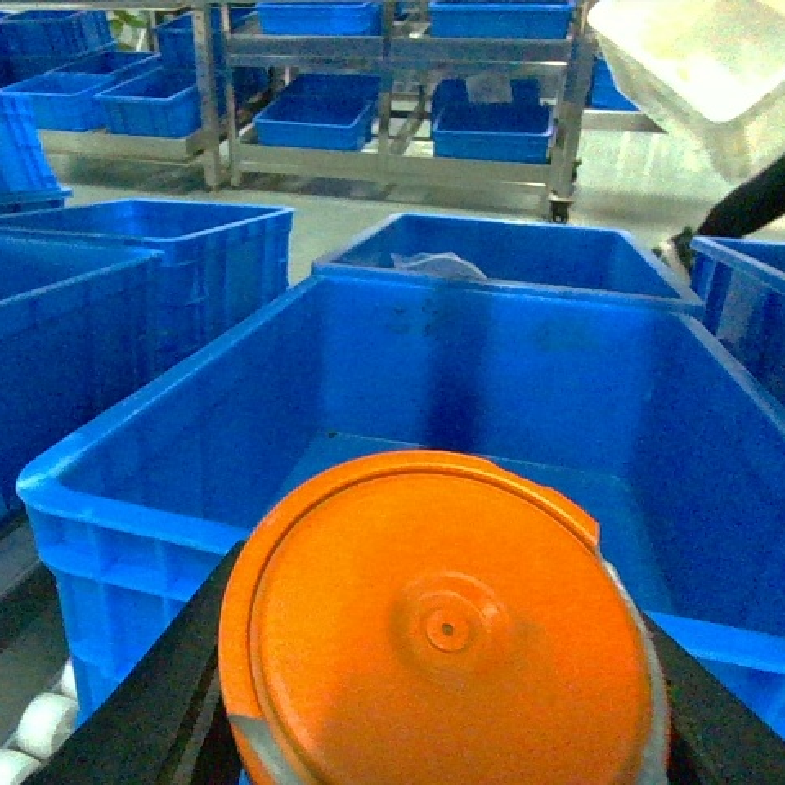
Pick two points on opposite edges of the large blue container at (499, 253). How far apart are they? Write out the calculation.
Physical size ≈ 35.9 cm
Edges: (362, 235), (675, 276)
Apparent size = √((675 − 362)² + (276 − 235)²) = 316 px
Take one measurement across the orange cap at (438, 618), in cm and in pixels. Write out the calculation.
Physical size ≈ 4.1 cm
Edges: (221, 618), (633, 618)
Apparent size = 633 − 221 = 412 px
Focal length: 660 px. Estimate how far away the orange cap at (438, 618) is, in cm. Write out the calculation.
Distance = focal length × physical size ÷ apparent size = 660 × 4.1 ÷ 412 = 6.6 cm
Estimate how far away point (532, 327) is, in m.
0.59
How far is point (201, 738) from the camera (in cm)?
6.1
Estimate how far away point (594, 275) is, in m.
0.98
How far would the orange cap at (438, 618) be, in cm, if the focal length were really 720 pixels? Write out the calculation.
Distance = focal length × physical size ÷ apparent size = 720 × 4.1 ÷ 412 = 7.2 cm
